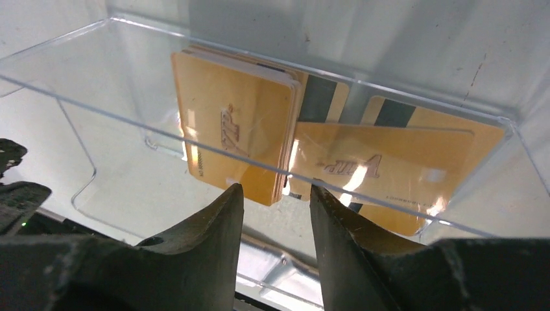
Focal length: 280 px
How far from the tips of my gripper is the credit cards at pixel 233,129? The credit cards at pixel 233,129 is 3.8cm away.
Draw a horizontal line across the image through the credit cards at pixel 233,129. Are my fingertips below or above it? In the image, the fingertips are below the credit cards at pixel 233,129.
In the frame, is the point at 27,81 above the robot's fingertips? Yes.
